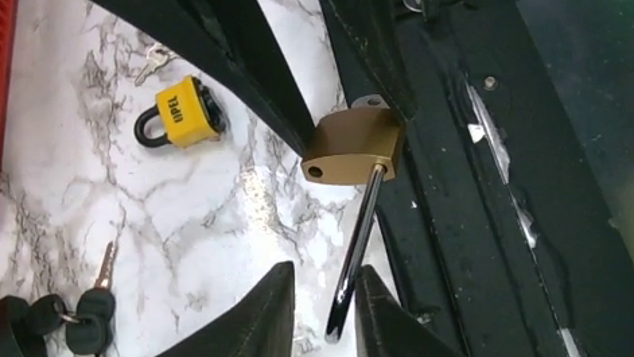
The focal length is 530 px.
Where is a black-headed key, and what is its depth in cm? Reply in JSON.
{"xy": [49, 313], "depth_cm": 36.5}
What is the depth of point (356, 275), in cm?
14.0
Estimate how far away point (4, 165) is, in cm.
43.2
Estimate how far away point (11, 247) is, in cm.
40.7
